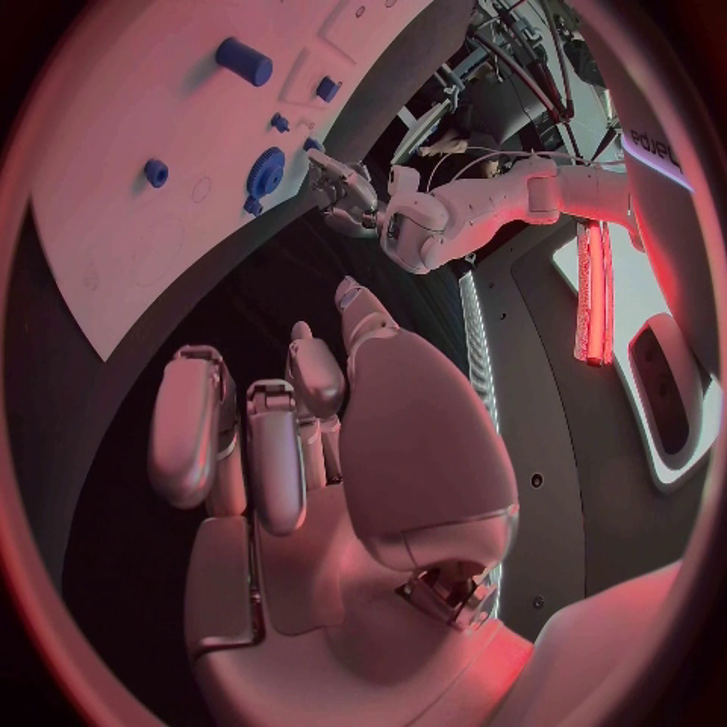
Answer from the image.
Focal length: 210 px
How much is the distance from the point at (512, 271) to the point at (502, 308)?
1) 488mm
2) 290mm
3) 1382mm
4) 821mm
1)

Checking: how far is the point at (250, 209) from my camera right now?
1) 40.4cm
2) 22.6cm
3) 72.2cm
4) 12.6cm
2)

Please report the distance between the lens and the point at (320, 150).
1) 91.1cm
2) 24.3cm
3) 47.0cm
2)

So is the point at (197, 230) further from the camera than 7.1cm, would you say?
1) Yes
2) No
1)

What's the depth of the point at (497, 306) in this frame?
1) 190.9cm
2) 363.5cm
1)

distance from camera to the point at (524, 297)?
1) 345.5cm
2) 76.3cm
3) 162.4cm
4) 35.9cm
3)

